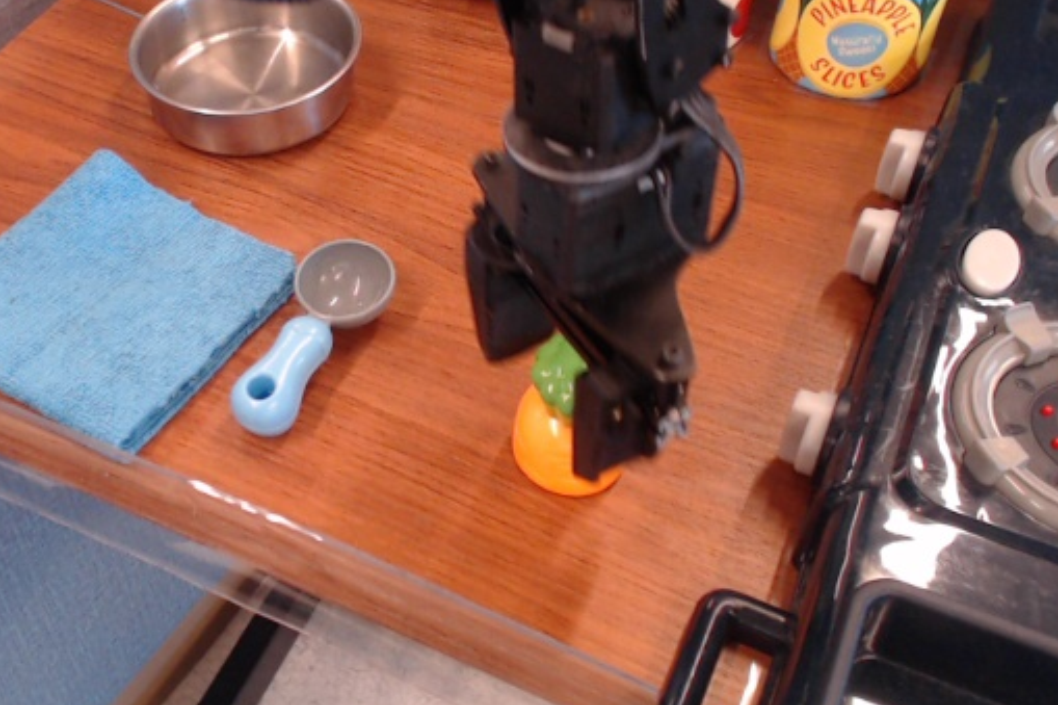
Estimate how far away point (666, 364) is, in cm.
31.9
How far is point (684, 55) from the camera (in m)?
0.294
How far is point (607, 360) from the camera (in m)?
0.345
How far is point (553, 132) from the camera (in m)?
0.309
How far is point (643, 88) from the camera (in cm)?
29.0
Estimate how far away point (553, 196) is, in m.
0.320
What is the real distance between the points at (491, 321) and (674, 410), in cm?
8.0
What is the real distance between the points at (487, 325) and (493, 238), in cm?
3.4
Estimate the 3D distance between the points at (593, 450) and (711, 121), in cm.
9.6
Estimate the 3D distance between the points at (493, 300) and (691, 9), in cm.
13.0
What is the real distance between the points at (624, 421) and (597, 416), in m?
0.008
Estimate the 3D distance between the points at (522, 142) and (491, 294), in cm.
8.3
